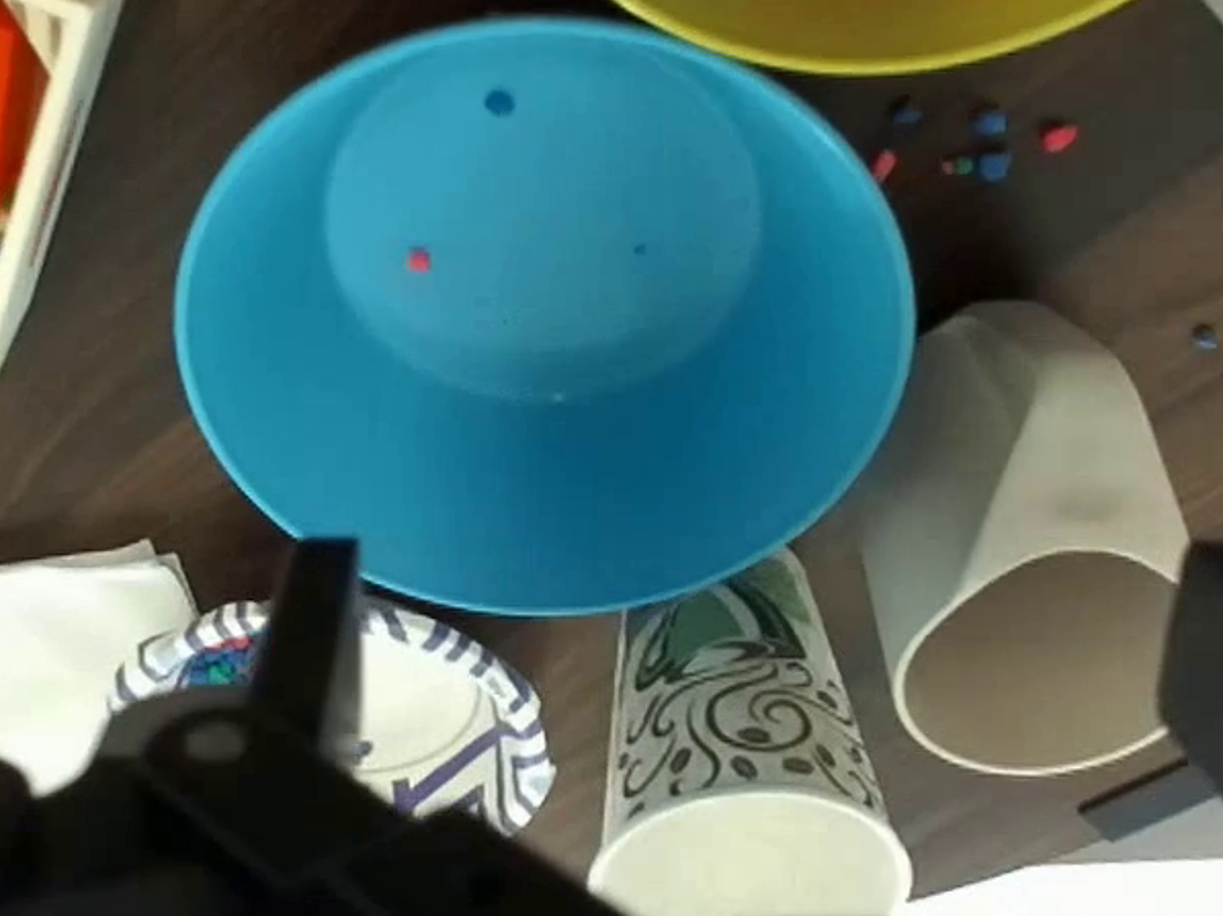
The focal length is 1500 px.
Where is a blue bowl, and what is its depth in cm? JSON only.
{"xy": [552, 486], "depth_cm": 43.3}
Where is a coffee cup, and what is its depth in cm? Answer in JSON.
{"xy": [734, 720], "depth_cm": 41.1}
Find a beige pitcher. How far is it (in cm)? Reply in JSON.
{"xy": [1031, 546], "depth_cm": 35.2}
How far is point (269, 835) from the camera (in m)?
0.10
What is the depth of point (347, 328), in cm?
42.1
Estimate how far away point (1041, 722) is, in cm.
40.9
